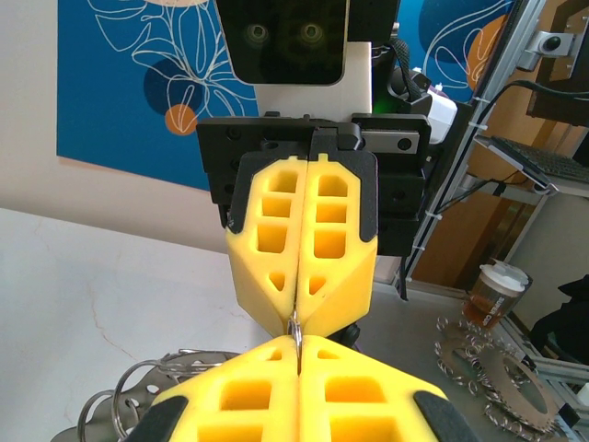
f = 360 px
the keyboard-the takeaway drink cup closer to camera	the keyboard
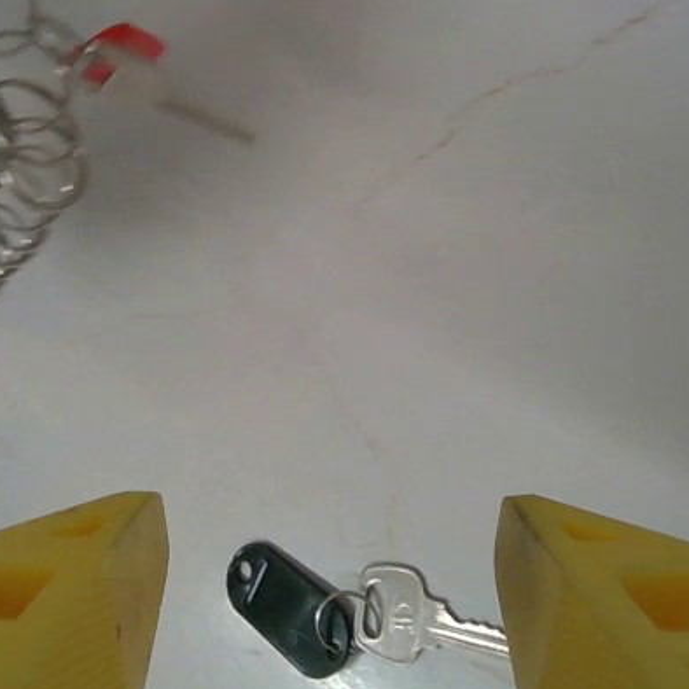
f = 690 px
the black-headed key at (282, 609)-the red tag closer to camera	the black-headed key
